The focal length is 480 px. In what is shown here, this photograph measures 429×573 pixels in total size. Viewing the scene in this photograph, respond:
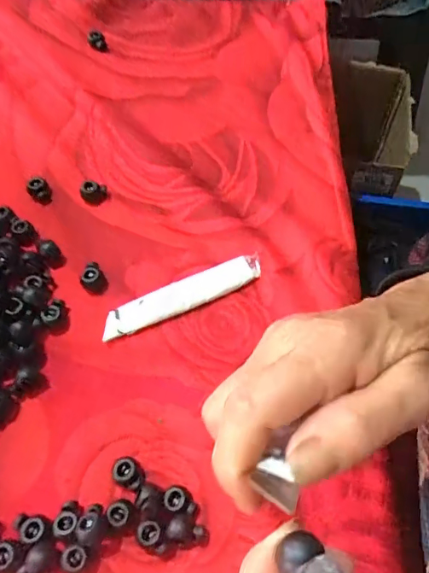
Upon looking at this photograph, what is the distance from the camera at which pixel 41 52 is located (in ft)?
1.402

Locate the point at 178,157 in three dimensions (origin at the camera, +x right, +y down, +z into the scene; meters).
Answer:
(-0.028, -0.103, 0.379)

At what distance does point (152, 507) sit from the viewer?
256mm

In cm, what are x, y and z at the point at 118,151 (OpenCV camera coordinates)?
(-7.7, -10.8, 38.3)

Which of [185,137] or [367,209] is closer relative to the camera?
[185,137]

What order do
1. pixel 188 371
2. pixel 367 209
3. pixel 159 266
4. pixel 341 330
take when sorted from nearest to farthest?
pixel 341 330 < pixel 188 371 < pixel 159 266 < pixel 367 209

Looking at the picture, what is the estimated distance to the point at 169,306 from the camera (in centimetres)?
31.5

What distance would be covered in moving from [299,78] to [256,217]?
15.9cm

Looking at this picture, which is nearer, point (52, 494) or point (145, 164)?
point (52, 494)

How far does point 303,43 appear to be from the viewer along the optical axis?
0.450m

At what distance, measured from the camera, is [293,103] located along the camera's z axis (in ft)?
1.348

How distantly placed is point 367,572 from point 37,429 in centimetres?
19.9

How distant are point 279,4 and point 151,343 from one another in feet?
1.243

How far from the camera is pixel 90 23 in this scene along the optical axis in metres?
0.465

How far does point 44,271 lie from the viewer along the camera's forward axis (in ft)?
1.060

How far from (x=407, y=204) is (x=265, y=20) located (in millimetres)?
346

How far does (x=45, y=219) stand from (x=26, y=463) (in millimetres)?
167

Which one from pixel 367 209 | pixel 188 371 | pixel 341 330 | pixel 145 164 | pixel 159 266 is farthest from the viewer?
pixel 367 209

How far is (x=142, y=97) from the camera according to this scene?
41.7 cm

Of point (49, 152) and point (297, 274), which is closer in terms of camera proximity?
point (297, 274)

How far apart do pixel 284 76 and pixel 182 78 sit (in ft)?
0.309

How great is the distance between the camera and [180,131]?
39.5cm

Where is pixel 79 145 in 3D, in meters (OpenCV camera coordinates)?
(-0.108, -0.113, 0.386)
